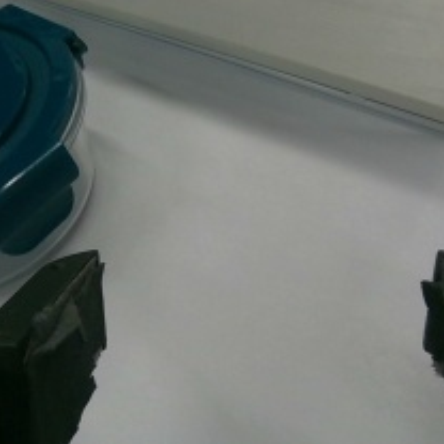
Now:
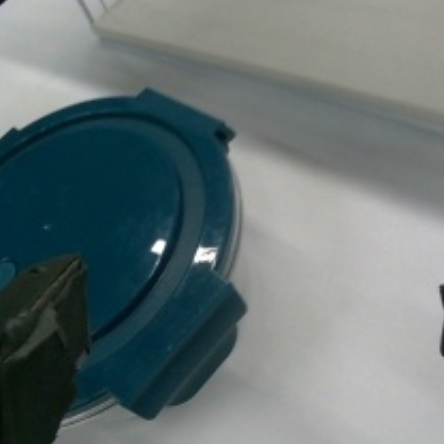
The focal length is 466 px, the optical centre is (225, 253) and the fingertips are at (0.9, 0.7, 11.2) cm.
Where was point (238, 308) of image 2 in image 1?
[71, 170]
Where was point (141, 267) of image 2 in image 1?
out of view
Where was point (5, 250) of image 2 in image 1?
out of view
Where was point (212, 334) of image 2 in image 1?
[46, 188]
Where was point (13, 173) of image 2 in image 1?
out of view
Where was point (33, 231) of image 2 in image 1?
out of view
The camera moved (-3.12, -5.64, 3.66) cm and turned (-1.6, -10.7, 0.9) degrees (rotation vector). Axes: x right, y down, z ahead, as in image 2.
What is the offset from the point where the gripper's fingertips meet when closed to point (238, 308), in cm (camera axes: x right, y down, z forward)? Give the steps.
Same point in image 1: (71, 170)
Lens distortion: small
Without the rotation = (71, 170) rotated by (1.6, 10.7, -0.9) degrees = (161, 162)
Shift in y = 162 − 308 = -146 px
Pixels from centre = 162 − 253 = -91 px
Depth = (focal length × move down − pixels from centre × move ahead) ÷ shift = (466 × (-5.64) − (-91) × 3.66) ÷ (-146) = (-2628.24 − (-333.06)) ÷ (-146) = -2295.18 ÷ (-146) = 15.7 cm
Right of the camera = (x − centre x) × depth ÷ focal length = (238 − 225) × 15.7 ÷ 466 = 0.4 cm
Down from the camera = (y − centre y) × depth ÷ focal length = (308 − 253) × 15.7 ÷ 466 = 1.9 cm
From the fingertips = (right, down, depth) − fingertips = (0.4, 1.9, 15.7) − (0.9, 0.7, 11.2) = (-0.5, 1.2, 4.5) cm
Would the fingertips close on that exact spot? no
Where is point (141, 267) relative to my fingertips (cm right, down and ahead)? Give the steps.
Same point in image 1: out of view, so can't triangulate
Depth by eye ≈ 15.9 cm
Right of the camera = (x − centre x) × depth ÷ focal length = (141 − 225) × 15.9 ÷ 466 = -2.9 cm
Down from the camera = (y − centre y) × depth ÷ focal length = (267 − 253) × 15.9 ÷ 466 = 0.5 cm
From the fingertips = (right, down, depth) − fingertips = (-2.9, 0.5, 15.9) − (0.9, 0.7, 11.2) = (-3.8, -0.2, 4.7) cm
Would the fingertips close on that exact spot? no
